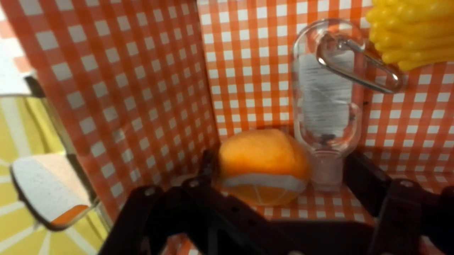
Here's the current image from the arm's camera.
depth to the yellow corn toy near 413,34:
11.0 centimeters
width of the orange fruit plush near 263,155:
5.5 centimeters
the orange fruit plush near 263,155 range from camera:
15.0 centimeters
